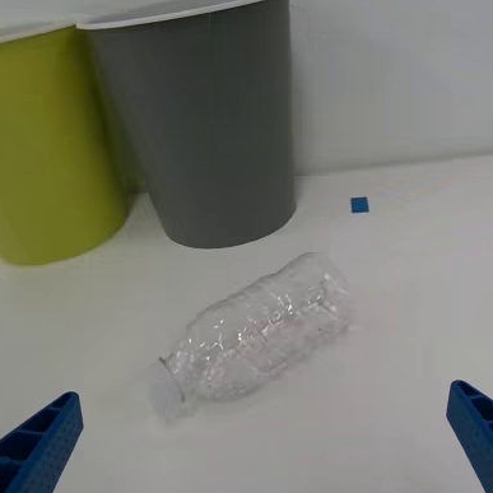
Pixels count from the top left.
Judging by the image, which way, down or up, should the bottle go to reach the gray bin at pixel (207, 107)? -> up
In the camera view, which way is the light green bin at pixel (37, 163) from the bottle: left or right? -> left
To place the light green bin at pixel (37, 163) at the gray bin at pixel (207, 107), which direction across the image would it travel, left or right? -> right
Down or up: in the picture, where is the bottle compared with the light green bin at pixel (37, 163)? -> down
if the fingers only open to 3 cm, is the bottle too wide for them? Return a boolean. -> True
